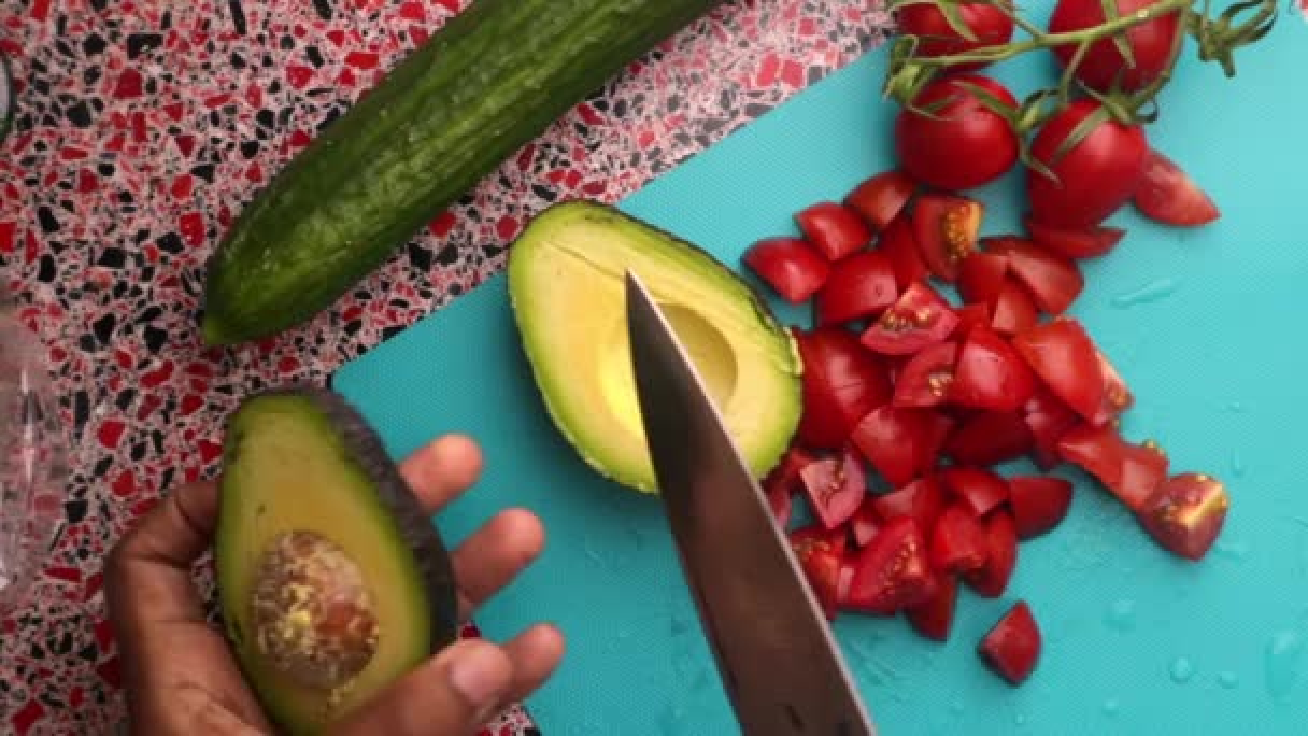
> How about the cherry tomato at (1085, 168), does it exceed 5 cm across? Yes or no?
no
> Measure the width of the avocado pit at (313, 612) from the image. (Unit: cm)
3.1
> What depth would a depth sensor at the camera report for the cut tomato wedge at (837, 386) (cm)?
66.3
